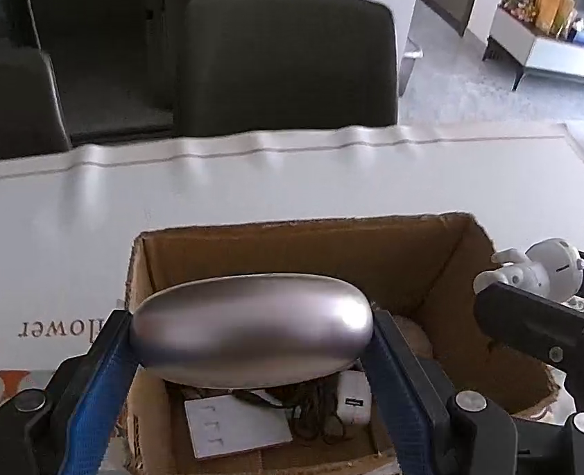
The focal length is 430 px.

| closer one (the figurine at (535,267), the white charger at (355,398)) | The figurine |
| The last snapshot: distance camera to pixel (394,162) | 54.8cm |
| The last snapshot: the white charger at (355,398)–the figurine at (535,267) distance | 19.7cm |
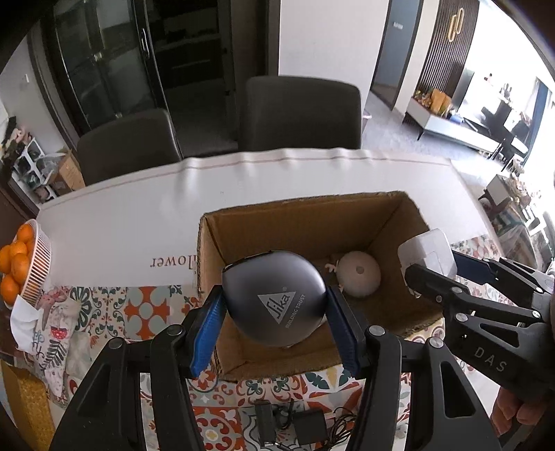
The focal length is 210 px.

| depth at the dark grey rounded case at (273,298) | 10.1cm |
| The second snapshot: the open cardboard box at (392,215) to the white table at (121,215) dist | 50.5cm |
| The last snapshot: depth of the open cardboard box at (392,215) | 24.4cm |
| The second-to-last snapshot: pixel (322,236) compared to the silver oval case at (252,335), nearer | The silver oval case at (252,335) |
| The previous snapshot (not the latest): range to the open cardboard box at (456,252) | 30.9cm |
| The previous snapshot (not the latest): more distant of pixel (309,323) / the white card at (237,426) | The white card at (237,426) |
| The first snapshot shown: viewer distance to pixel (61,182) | 46.7cm |
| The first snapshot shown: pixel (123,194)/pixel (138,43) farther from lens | Pixel (138,43) |
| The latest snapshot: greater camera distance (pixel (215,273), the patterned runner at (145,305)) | The patterned runner at (145,305) |
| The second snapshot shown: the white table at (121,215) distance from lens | 37.9cm |
